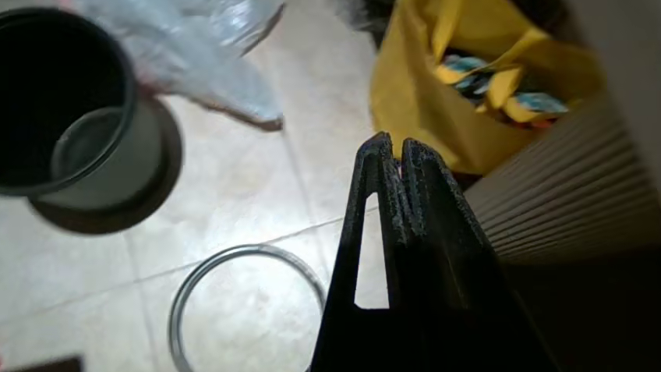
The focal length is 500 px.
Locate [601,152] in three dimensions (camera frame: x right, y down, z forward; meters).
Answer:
(0.223, -0.028, 0.398)

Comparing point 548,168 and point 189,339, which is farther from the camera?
point 189,339

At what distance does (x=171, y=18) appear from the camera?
0.75 m

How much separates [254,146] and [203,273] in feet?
0.78

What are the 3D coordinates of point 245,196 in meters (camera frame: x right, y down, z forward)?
(-0.149, 0.019, 0.894)

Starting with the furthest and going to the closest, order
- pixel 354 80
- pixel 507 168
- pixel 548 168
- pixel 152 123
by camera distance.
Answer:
1. pixel 354 80
2. pixel 152 123
3. pixel 507 168
4. pixel 548 168

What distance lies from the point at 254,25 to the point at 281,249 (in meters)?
0.40

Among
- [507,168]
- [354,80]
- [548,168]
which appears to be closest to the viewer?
[548,168]

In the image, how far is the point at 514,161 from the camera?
0.59 m

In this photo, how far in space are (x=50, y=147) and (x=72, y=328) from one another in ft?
0.99

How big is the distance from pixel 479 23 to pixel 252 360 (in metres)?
0.62

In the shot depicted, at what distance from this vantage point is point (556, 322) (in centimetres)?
86.3

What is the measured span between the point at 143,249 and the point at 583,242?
0.68m

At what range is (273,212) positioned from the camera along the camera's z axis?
2.916ft

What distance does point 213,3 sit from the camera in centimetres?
86.3

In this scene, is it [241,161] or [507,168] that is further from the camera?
[241,161]

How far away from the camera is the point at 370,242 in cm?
87.3

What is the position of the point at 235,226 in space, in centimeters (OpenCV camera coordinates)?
(-16.5, 7.0, 88.1)

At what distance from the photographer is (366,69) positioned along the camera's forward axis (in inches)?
37.58

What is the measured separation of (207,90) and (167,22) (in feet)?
0.39

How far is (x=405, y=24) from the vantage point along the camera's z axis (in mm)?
689

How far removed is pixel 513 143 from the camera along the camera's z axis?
0.65 metres

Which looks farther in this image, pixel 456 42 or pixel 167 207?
pixel 167 207
